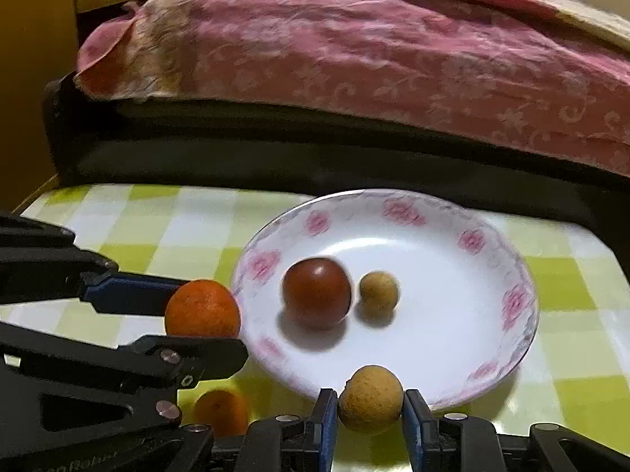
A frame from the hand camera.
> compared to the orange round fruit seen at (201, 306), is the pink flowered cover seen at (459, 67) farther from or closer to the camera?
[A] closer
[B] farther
B
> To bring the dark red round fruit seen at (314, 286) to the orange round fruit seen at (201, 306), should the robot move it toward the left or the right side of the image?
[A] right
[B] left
B
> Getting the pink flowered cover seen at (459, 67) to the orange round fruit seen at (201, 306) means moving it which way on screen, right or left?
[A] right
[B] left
B
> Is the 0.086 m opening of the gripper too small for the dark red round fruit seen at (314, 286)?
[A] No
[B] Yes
A
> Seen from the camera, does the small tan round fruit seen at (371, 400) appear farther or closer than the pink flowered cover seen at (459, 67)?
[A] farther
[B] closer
B
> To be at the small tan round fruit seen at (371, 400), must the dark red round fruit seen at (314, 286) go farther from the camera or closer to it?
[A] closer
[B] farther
A
